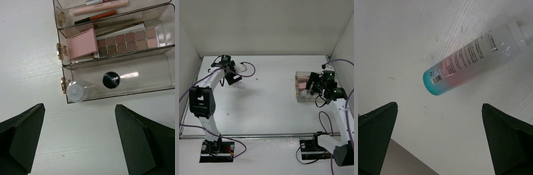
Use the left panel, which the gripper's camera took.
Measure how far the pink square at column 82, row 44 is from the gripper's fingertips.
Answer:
8.2 inches
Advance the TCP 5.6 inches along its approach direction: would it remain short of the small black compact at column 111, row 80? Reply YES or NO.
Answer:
NO
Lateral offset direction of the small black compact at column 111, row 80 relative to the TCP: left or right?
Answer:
right
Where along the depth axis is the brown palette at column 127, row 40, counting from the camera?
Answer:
12.2 inches
